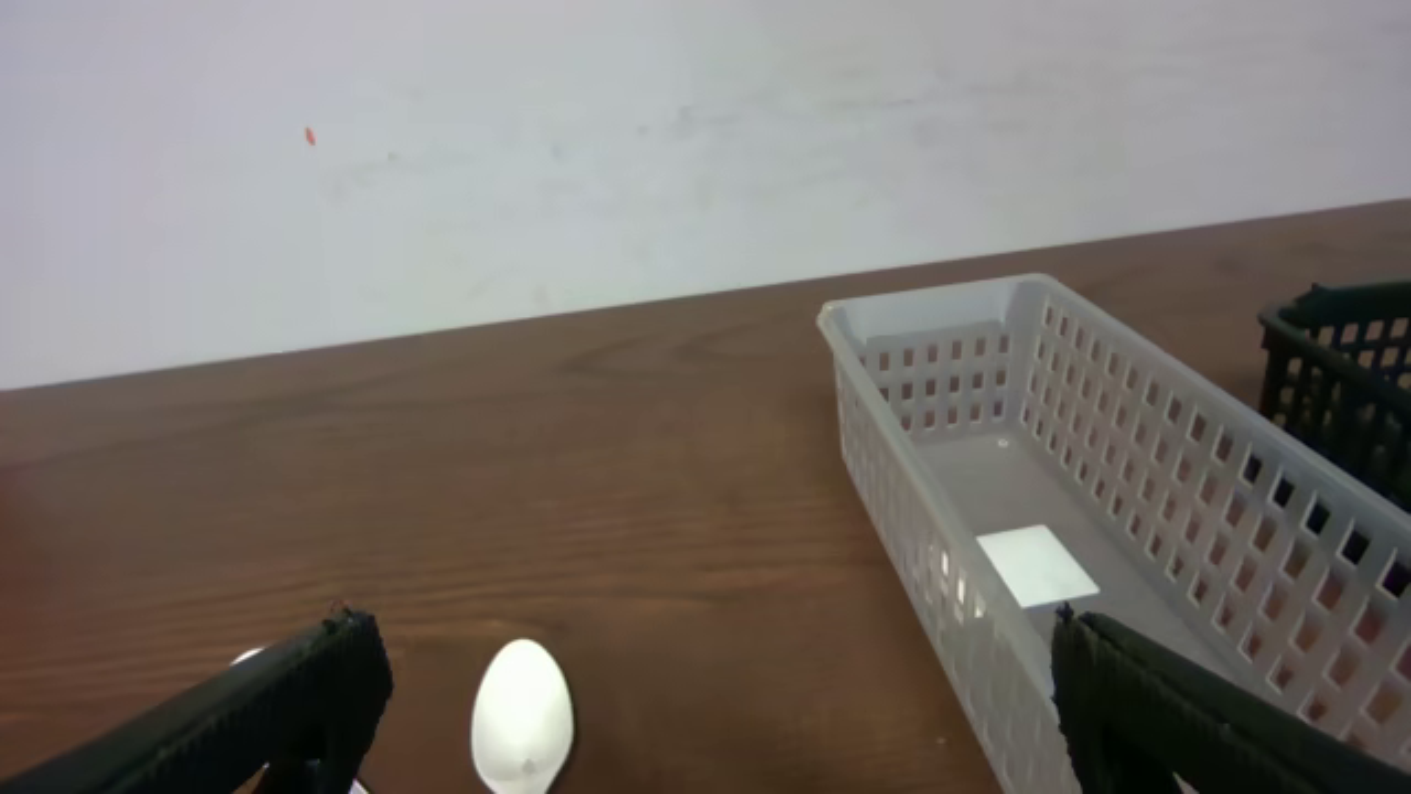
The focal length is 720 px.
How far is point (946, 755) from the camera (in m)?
0.255
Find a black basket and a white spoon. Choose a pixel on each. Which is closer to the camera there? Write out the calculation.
Black basket: pixel (1334, 398), depth ≈ 31.9 cm
White spoon: pixel (521, 717), depth ≈ 27.9 cm
Depths: 27.9 < 31.9
Closer to the camera: white spoon
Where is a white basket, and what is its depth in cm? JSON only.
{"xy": [1026, 420], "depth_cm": 40.9}
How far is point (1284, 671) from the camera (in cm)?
25.9
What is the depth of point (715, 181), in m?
0.567
